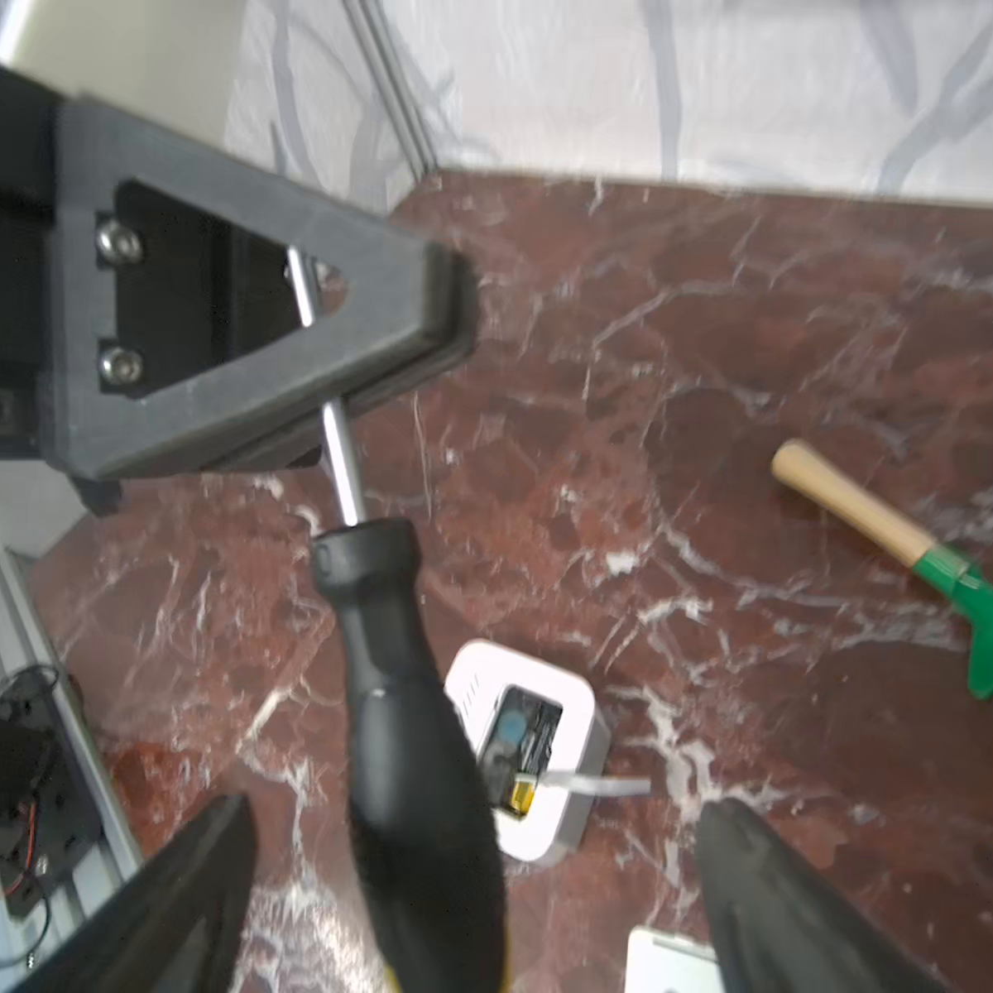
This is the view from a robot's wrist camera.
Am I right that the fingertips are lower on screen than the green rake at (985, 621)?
Yes.

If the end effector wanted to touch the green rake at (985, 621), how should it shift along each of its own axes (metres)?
Right 0.251 m, down 0.084 m, forward 0.160 m.

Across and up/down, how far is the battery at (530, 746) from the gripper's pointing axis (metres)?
Right 0.029 m, down 0.153 m.

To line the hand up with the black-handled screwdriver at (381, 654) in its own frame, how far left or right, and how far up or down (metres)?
Left 0.016 m, up 0.024 m.

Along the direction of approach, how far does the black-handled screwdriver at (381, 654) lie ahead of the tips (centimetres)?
About 1.1 cm.

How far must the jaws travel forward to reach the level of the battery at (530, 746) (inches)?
About 5.8 in.

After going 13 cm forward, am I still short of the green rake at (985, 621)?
Yes.

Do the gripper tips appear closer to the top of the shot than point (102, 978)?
Yes.

